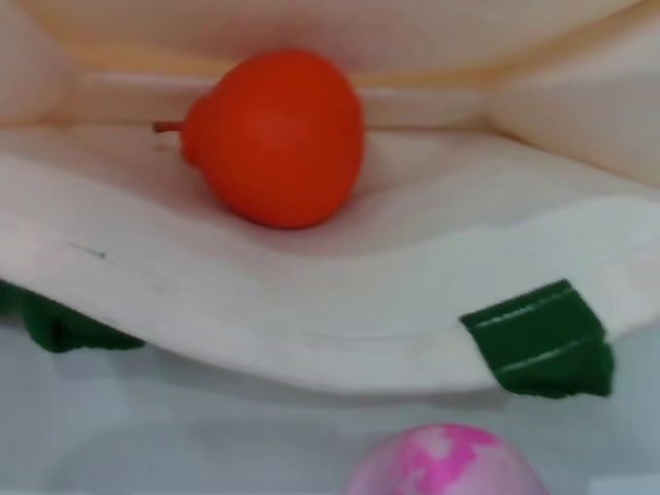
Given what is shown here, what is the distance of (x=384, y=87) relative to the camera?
0.291 meters

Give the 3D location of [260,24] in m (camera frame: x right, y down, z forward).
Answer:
(-0.032, -0.094, 0.263)

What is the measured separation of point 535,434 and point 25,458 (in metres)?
0.174

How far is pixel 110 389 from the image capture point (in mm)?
226

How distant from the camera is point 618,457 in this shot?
223mm

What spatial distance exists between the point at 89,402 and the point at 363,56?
179mm

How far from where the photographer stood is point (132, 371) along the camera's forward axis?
23.3 cm

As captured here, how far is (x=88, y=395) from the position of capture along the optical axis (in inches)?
8.79

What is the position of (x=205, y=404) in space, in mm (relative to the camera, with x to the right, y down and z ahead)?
(-46, 55, 222)

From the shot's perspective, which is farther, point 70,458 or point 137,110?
point 137,110

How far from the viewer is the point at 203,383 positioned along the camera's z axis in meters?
0.229

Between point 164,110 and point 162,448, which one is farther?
point 164,110

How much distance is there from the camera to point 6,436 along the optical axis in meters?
0.211

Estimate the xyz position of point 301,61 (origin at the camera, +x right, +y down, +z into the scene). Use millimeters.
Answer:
(-14, -77, 256)

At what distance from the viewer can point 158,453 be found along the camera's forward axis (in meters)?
0.207

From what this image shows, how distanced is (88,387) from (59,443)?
2.4 centimetres

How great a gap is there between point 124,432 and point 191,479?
30 mm

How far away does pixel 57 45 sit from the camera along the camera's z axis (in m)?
0.271

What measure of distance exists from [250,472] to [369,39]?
0.179 meters

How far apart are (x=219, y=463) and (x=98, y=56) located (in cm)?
18.4

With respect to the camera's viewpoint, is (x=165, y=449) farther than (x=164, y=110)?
No
